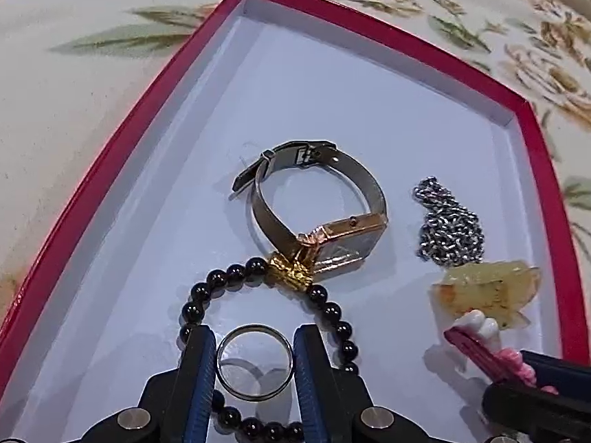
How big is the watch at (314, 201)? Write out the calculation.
Physical size ≈ 6.2 cm
Edge pixels: (277, 146), (358, 265)
Size in pixels = √((358 - 277)² + (265 - 146)²) = 144 px
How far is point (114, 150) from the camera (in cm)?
14.5
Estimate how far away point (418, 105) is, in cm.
24.5
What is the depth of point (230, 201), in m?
0.174
